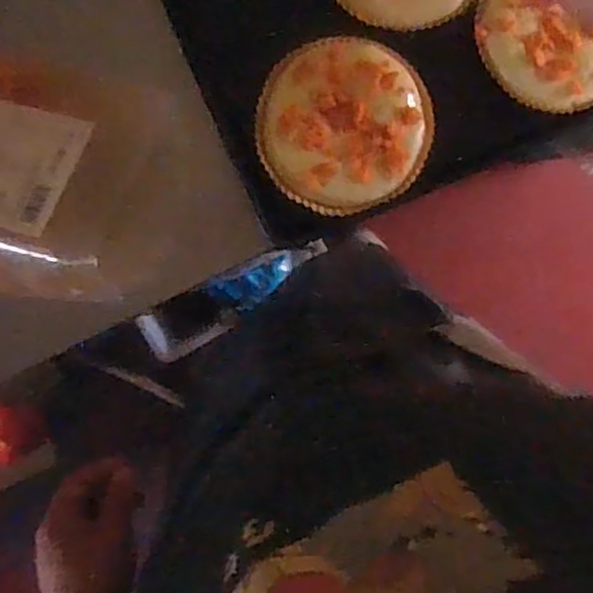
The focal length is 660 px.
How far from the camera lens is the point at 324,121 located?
0.56 metres

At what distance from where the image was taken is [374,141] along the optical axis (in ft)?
1.81

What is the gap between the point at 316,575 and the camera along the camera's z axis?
10.78 inches

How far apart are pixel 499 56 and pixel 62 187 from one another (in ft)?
1.25

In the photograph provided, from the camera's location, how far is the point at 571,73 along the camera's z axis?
0.55m

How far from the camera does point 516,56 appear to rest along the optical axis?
1.808ft

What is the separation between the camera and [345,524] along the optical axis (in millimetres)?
291

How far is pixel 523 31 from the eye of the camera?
54.4cm

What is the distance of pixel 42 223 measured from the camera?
484mm

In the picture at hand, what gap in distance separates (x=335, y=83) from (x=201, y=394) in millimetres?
297

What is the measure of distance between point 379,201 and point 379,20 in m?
0.16

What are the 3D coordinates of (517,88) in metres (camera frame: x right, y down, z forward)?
(0.199, -0.187, 0.560)

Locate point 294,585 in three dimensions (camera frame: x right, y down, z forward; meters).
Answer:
(0.001, 0.111, 0.274)

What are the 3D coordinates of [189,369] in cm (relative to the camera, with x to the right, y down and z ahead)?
(-9.2, 6.1, 60.5)

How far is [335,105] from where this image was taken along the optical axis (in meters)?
0.55
